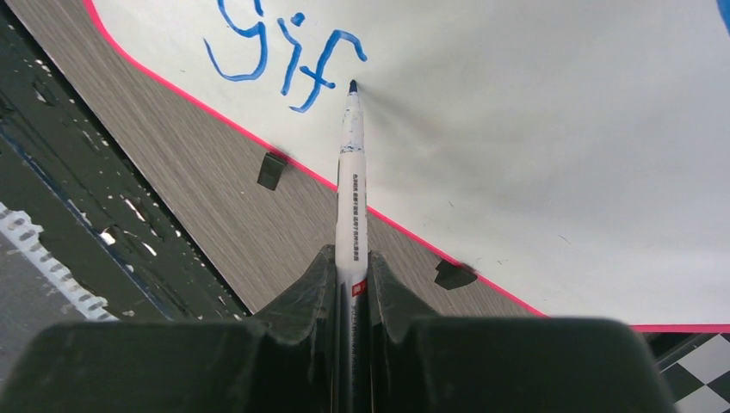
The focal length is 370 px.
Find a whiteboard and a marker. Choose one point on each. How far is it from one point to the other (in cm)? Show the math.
Whiteboard: pixel (546, 105), depth ≈ 11.8 cm
Marker: pixel (350, 395), depth ≈ 9.3 cm
Difference across the image ≈ 10.1 cm
Depth difference = 11.8 - 9.3 = 2.5 cm
Distance = sqrt(difference across the image^2 + depth difference^2) = sqrt(10.1^2 + 2.5^2) = 10.4 cm
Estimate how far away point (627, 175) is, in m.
0.126
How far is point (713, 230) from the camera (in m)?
0.128
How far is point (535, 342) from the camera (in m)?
0.034
